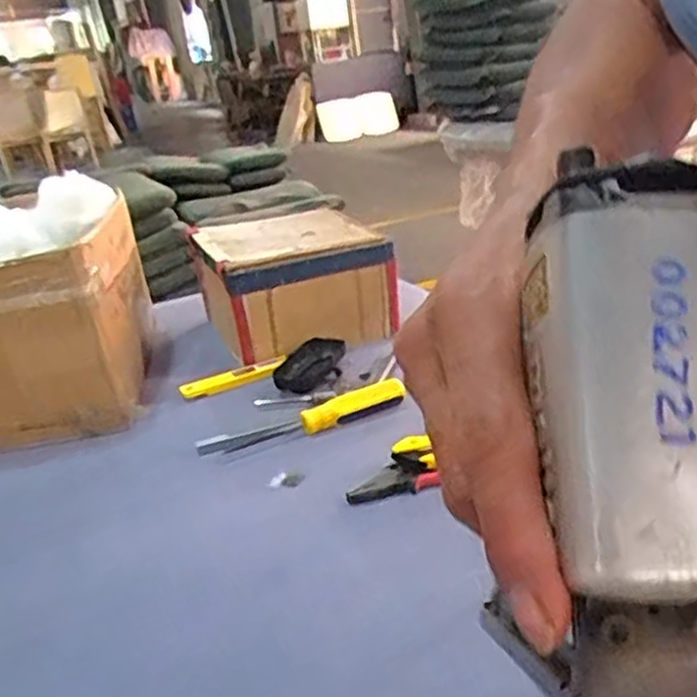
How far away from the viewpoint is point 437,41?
242.2cm

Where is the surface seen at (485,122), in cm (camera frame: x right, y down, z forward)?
(43.4, -70.0, 242.2)

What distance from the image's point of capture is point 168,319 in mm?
1231

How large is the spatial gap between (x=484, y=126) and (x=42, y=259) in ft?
6.32

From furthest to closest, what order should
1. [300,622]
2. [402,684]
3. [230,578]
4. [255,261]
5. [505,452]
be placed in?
[255,261] → [230,578] → [300,622] → [402,684] → [505,452]

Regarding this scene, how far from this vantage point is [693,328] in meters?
0.15

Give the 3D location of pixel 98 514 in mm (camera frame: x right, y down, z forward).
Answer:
(-217, 145, 650)

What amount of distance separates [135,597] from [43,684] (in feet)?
0.30

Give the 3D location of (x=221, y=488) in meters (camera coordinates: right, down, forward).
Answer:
(-0.114, 0.128, 0.672)

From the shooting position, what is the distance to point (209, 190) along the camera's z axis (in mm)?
2591

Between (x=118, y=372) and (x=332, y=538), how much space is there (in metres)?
0.35

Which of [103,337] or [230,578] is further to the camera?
[103,337]

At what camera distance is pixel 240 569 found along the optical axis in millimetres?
572

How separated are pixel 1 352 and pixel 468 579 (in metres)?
0.52

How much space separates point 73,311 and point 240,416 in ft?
0.64

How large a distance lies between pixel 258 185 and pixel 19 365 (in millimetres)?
2001

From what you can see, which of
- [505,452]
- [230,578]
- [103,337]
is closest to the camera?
[505,452]

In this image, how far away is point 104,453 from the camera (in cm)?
76.1

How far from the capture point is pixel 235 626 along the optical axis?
51.2cm

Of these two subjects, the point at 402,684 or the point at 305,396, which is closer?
the point at 402,684

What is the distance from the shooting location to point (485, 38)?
235.4 cm

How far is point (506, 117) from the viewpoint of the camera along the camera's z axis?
95.37 inches

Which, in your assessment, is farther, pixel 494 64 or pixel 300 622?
pixel 494 64
